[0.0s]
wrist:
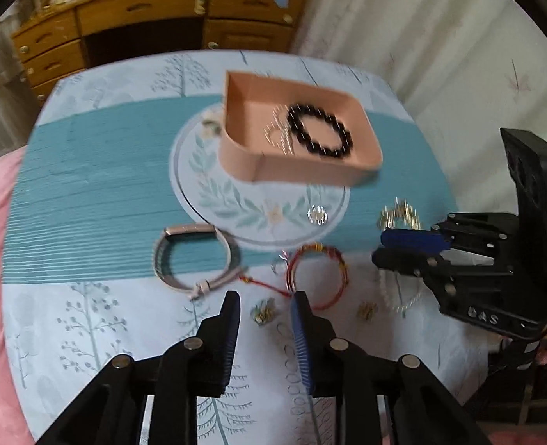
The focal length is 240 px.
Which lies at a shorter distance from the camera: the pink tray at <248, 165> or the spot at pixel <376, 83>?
pink tray at <248, 165>
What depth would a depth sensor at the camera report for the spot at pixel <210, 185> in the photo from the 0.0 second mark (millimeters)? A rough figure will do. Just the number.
231
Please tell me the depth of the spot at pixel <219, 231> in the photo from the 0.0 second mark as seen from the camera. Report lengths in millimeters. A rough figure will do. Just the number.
195
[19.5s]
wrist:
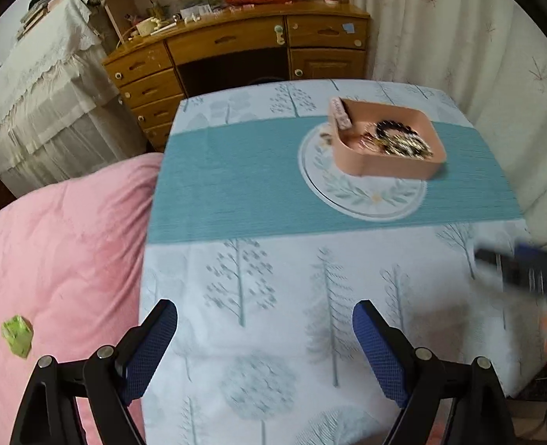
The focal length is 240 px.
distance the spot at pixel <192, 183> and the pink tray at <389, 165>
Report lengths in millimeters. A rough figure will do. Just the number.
288
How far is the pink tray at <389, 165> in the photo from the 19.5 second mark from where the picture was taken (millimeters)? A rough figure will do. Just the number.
300
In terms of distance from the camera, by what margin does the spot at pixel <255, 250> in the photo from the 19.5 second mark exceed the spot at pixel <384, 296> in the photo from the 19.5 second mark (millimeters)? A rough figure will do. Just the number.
43
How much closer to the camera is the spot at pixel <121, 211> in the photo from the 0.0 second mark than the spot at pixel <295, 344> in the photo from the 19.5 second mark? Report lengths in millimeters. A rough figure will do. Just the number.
38
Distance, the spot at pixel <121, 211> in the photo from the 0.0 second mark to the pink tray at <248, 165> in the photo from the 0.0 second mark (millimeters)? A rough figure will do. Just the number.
130
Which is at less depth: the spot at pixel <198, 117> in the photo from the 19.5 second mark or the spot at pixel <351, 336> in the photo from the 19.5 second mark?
spot at pixel <351, 336> in the photo from the 19.5 second mark
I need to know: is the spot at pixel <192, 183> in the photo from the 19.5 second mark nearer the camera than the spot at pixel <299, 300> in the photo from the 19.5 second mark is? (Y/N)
N
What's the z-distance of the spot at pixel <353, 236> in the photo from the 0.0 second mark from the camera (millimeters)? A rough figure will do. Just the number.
248
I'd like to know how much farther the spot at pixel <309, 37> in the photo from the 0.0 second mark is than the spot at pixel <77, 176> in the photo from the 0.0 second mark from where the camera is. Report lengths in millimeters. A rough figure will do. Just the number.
464
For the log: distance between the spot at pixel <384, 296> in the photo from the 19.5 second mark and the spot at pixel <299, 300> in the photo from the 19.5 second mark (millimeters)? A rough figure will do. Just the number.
100
